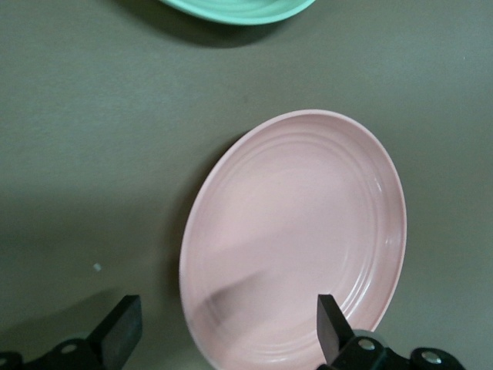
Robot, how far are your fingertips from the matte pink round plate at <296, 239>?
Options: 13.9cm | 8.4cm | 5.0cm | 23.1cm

8.4cm

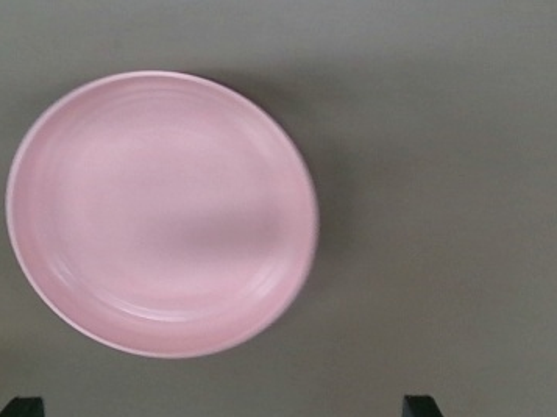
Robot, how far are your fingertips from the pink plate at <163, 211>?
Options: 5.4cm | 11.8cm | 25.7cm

25.7cm

